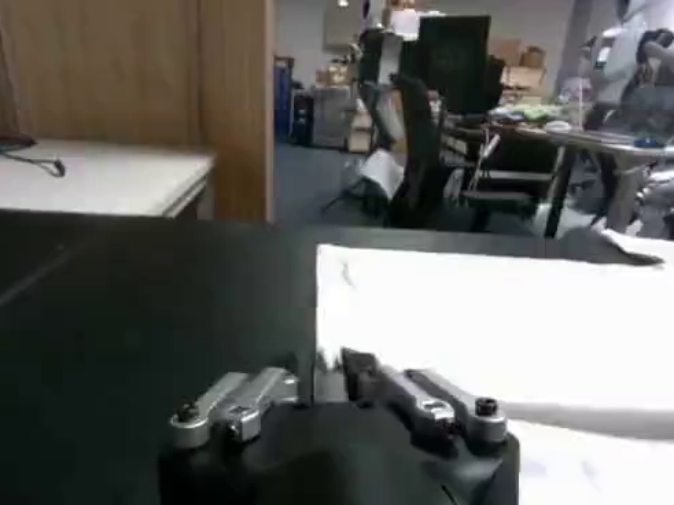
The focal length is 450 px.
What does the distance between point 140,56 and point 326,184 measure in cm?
310.0

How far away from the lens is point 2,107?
119.4 centimetres

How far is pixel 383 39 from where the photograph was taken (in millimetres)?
3137

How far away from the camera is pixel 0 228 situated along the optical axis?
494 millimetres

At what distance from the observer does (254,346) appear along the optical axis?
1.032ft

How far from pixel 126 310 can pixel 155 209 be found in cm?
32.8

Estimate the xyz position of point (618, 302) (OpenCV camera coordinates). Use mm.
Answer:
(227, 41, 384)

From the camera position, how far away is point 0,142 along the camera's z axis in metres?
1.024

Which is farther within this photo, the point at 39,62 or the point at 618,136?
the point at 618,136

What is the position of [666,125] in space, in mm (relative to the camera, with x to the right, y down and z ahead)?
(1153, -446, 1680)

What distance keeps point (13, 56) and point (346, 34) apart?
574.9 centimetres

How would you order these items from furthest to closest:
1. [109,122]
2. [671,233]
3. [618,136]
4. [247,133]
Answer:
[671,233] → [618,136] → [109,122] → [247,133]

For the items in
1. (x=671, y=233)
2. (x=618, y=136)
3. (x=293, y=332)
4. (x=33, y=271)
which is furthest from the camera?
(x=671, y=233)

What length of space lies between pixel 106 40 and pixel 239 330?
1.189 meters

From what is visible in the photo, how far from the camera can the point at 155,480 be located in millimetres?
207

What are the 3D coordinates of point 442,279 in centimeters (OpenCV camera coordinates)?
(9.4, 2.4, 41.5)

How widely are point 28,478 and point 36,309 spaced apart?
178 millimetres

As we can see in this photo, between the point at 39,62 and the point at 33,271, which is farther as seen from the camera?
the point at 39,62

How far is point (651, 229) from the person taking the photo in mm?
2908

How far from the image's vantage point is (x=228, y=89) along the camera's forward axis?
108.3cm

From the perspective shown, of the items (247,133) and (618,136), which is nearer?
(247,133)

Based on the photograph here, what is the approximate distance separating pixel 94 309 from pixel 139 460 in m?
0.171

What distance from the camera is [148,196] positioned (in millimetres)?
679
